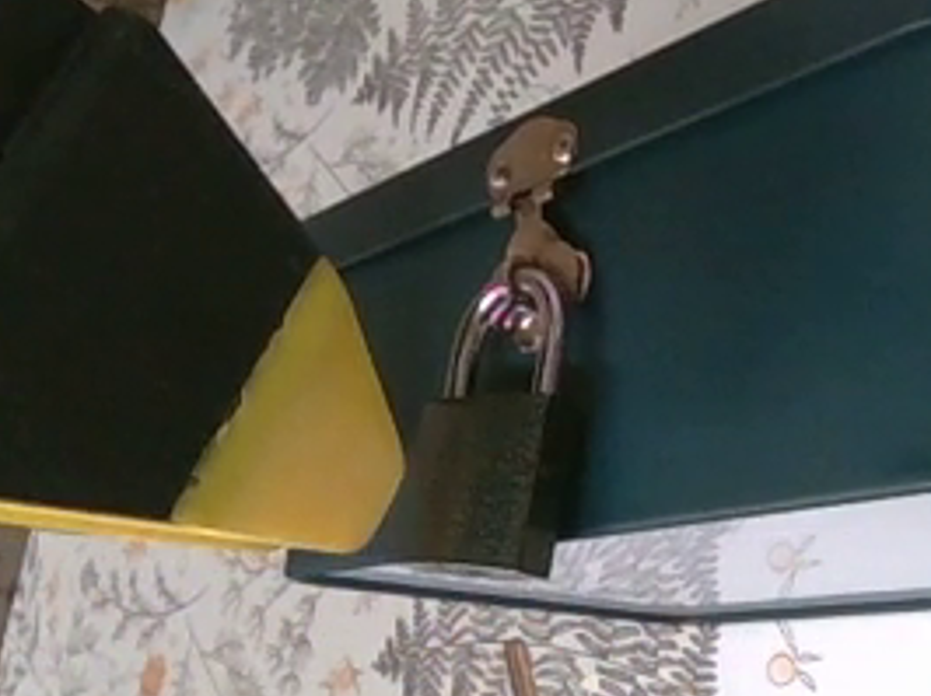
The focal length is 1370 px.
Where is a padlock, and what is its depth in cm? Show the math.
Pixel: (495, 459)
Endpoints: (465, 571), (544, 274)
Span in pixels = sqrt((544 - 465)^2 + (571 - 274)^2) = 307 px
True span: about 5.0 cm
Distance from the camera = focal length * true span / span in pixels = 1370 * 5.0 / 307 = 22.3 cm
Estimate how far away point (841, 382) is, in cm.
18.0
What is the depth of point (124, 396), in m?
0.148
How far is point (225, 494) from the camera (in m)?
0.155
